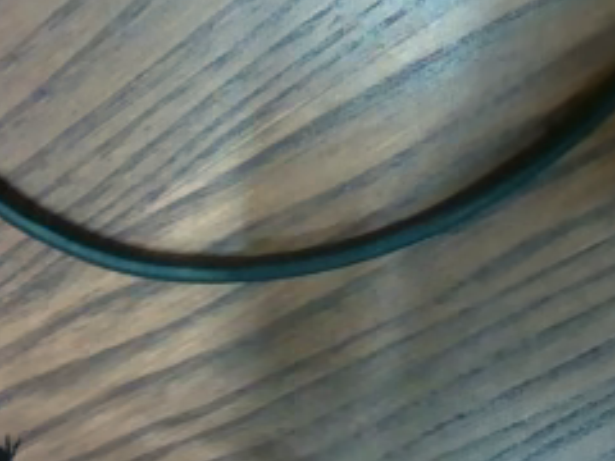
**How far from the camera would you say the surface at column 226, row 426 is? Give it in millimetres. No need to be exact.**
170 millimetres

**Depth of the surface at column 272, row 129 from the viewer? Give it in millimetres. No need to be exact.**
150 millimetres

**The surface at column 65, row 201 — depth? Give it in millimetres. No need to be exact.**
165 millimetres

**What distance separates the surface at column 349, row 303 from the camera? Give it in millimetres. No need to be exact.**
155 millimetres

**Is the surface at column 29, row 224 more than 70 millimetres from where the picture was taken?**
yes

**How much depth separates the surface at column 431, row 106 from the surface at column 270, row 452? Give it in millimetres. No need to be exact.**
29 millimetres

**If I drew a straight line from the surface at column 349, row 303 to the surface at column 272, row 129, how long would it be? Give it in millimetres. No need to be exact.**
35 millimetres

